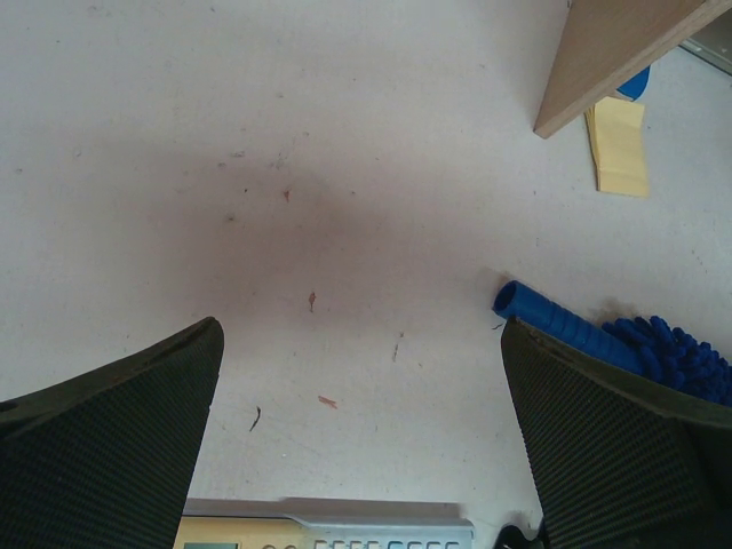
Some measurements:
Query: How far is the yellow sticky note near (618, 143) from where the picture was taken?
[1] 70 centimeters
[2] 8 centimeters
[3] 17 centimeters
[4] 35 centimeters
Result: 4
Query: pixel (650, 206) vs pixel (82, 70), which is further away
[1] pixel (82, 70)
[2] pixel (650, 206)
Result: 2
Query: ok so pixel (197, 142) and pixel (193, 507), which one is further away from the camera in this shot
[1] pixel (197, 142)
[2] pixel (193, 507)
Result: 1
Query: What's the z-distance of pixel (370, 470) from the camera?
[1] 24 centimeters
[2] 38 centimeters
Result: 1
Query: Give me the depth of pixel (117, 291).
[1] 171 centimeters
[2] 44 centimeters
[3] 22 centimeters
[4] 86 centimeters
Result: 3
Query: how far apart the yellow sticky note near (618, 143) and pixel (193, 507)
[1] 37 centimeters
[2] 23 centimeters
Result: 1
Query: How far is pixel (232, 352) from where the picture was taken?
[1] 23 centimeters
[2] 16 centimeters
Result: 1
